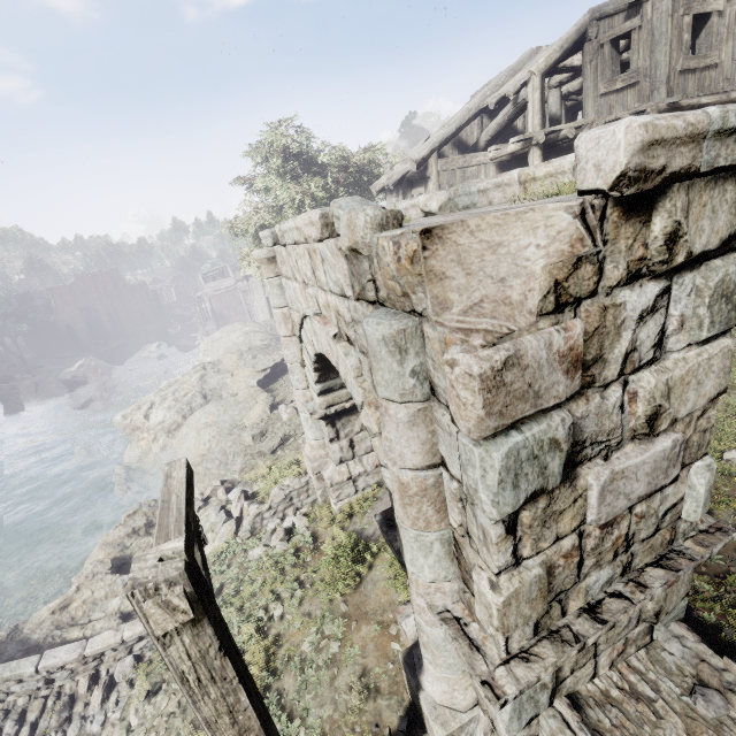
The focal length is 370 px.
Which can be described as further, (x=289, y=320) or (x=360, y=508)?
(x=360, y=508)

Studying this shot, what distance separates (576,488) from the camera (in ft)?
9.13

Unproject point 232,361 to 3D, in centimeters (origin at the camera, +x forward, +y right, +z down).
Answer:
(2300, -845, -40)

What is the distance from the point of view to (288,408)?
14711mm

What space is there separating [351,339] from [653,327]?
110 inches

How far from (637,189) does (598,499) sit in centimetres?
217

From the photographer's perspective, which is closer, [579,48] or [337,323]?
[337,323]

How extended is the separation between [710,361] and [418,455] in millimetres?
2438

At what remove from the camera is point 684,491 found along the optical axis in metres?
3.48

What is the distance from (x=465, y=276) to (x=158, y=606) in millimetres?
2528

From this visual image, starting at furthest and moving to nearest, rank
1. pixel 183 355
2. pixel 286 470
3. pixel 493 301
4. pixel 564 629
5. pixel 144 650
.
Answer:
pixel 183 355 → pixel 286 470 → pixel 144 650 → pixel 564 629 → pixel 493 301

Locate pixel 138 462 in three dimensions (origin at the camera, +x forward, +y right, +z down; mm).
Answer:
(18453, -11504, 4757)

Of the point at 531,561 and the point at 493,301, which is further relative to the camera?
the point at 531,561

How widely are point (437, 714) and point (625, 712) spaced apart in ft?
6.06

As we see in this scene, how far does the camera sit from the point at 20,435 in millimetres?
29125

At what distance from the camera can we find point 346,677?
547 centimetres

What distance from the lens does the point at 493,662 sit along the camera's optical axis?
3031 mm

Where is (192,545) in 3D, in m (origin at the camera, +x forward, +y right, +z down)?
(2.47, -1.18, 1.19)

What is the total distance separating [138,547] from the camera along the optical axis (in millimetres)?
10531

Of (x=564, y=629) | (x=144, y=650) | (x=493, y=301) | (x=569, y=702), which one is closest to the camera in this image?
(x=493, y=301)

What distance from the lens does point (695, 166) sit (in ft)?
7.02

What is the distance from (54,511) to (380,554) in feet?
60.3

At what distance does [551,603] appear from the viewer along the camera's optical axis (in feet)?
10.2
